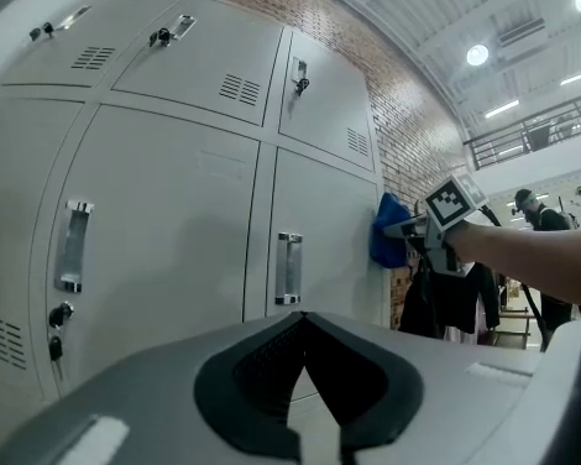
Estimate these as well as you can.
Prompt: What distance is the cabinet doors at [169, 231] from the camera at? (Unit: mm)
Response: ~214 mm.

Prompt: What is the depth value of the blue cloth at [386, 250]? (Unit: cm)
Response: ~35.2 cm.

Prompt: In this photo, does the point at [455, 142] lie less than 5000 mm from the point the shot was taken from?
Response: Yes.

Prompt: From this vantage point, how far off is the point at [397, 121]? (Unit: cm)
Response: ~162.5 cm.

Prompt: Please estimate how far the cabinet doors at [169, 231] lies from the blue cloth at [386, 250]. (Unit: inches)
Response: ~14.7 in.

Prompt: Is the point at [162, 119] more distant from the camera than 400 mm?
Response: No.

